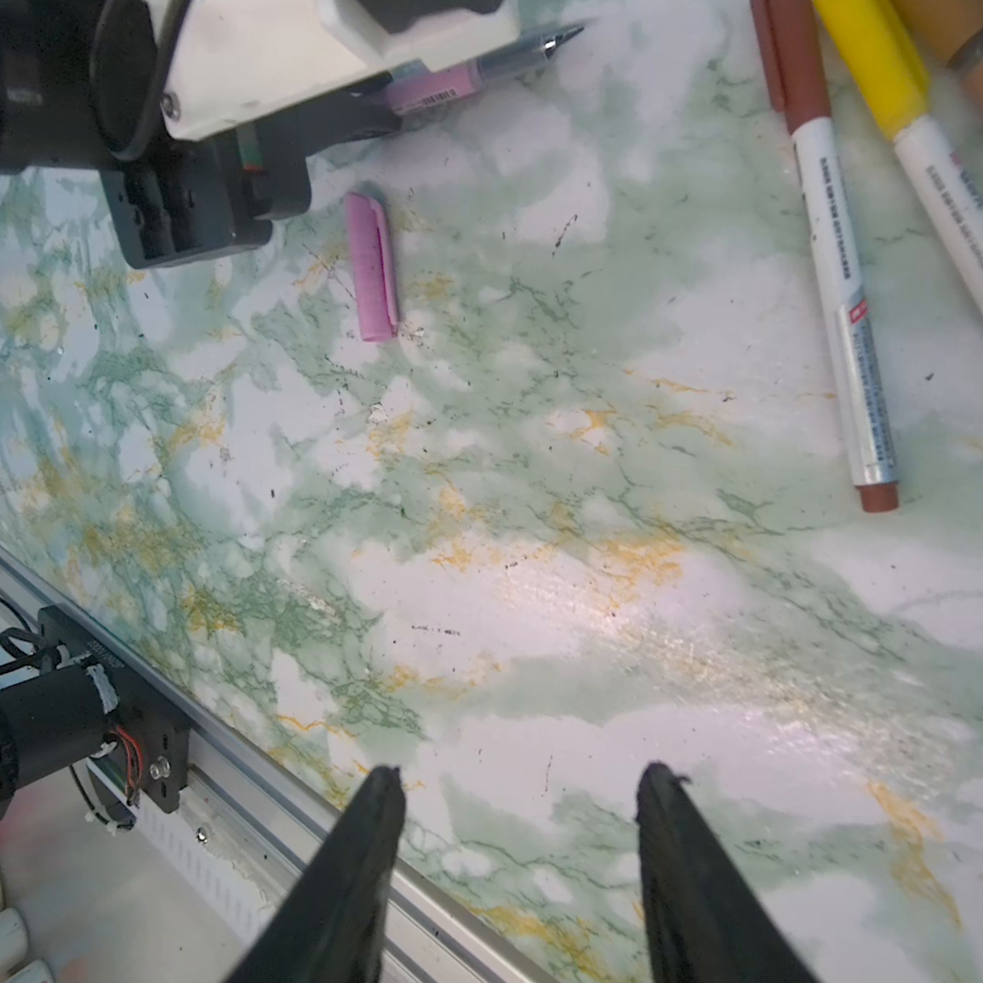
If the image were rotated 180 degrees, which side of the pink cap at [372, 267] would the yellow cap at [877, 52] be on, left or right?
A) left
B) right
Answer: A
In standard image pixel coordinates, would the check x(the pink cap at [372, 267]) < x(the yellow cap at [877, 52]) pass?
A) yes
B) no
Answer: A
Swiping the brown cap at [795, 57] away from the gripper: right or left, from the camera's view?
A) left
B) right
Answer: B
